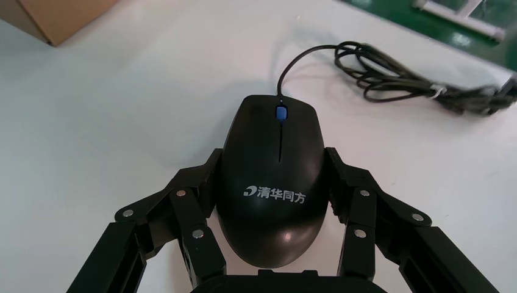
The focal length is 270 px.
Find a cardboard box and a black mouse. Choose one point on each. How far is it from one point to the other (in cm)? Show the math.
Cardboard box: pixel (50, 19), depth: about 20.4 cm
Black mouse: pixel (272, 202), depth: about 12.1 cm
Difference in the image plane: about 20.9 cm
Depth difference = 20.4 - 12.1 = 8.3 cm
Total distance = sqrt(difference in the image plane^2 + depth difference^2) = sqrt(20.9^2 + 8.3^2) = 22.5 cm
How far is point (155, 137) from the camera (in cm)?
18.6
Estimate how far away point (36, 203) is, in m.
0.15
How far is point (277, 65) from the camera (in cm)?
23.7
